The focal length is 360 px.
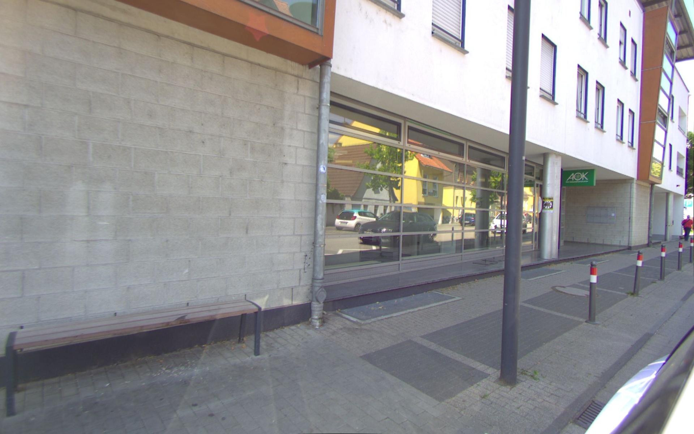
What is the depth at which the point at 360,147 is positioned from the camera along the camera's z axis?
28.3 ft

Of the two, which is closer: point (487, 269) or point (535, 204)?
point (487, 269)

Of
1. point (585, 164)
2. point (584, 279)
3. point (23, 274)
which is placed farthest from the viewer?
point (585, 164)

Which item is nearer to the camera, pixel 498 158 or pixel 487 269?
pixel 487 269

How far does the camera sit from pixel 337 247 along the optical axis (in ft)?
22.2

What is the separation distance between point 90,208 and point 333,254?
4.31 meters

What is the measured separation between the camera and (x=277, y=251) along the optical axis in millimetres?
4120

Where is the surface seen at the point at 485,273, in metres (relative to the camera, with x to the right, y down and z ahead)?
(2.96, 1.21, 7.42)

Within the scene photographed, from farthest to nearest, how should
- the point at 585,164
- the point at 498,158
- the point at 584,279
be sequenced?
the point at 585,164
the point at 498,158
the point at 584,279

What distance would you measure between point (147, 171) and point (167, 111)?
57cm

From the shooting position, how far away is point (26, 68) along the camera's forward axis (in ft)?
8.89

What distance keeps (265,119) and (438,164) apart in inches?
237

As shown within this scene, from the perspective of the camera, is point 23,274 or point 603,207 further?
point 603,207

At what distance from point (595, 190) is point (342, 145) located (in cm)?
1403

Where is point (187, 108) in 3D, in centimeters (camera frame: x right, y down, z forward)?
(-149, -96, 345)

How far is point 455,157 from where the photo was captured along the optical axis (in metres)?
8.04

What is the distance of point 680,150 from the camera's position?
21983mm

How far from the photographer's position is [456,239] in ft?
28.3

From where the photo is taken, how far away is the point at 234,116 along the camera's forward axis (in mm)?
3745

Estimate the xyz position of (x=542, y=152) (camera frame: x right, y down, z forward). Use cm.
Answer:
(570, -165, 1023)

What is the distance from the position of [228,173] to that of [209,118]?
0.55 metres

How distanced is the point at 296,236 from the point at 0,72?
9.33ft

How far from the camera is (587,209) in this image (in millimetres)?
16573
